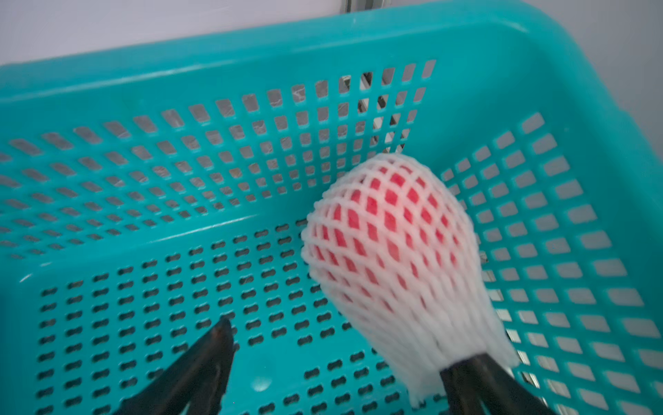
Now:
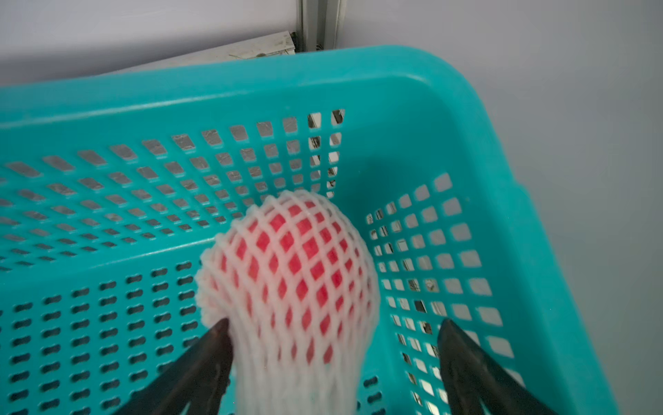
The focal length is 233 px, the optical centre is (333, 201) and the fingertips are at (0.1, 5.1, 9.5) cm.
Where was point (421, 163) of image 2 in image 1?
[507, 110]
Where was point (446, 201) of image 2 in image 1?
[536, 140]
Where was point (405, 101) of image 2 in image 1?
[495, 49]
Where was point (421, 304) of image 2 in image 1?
[504, 252]
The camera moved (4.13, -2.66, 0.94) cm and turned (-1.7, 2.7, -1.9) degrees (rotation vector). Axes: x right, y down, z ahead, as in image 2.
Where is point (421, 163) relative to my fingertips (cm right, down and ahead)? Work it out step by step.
Match in image 1: (507, 110)
Lens distortion: small
Without the rotation = (507, 110) rotated by (1.7, -2.7, 1.9) degrees = (495, 111)
Disparity in x = 495 - 421 = 74 px
Pixels from centre = 495 - 333 = 162 px
Depth = (focal length · move right - pixels from centre · move ahead) / disparity = (233 · 4.13 - 162 · 0.94) / 74 = (962.29 - 152.28) / 74 = 810.01 / 74 = 10.9 cm
Right of the camera ≈ 4.1 cm
Down from the camera ≈ -1.6 cm
Offset = (right, down, depth) - fingertips = (4.1, -1.6, 10.9) - (0.1, 5.1, 9.5) = (4.0, -6.7, 1.4) cm
Would the fingertips close on that exact spot? no
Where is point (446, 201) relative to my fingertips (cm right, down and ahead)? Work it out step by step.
Match in image 1: (536, 140)
Lens distortion: small
Without the rotation = (536, 140) rotated by (1.7, -2.7, 1.9) degrees = (521, 141)
Disparity in x = 521 - 446 = 75 px
Pixels from centre = 521 - 333 = 188 px
Depth = (focal length · move right - pixels from centre · move ahead) / disparity = (233 · 4.13 - 188 · 0.94) / 75 = (962.29 - 176.72) / 75 = 785.57 / 75 = 10.5 cm
Right of the camera = (x - centre x) · depth / focal length = (446 - 333) · 10.5 / 233 = 5.1 cm
Down from the camera = (y - centre y) · depth / focal length = (201 - 201) · 10.5 / 233 = 0.0 cm
Offset = (right, down, depth) - fingertips = (5.1, 0.0, 10.5) - (0.1, 5.1, 9.5) = (5.0, -5.1, 1.0) cm
Would the fingertips close on that exact spot? no
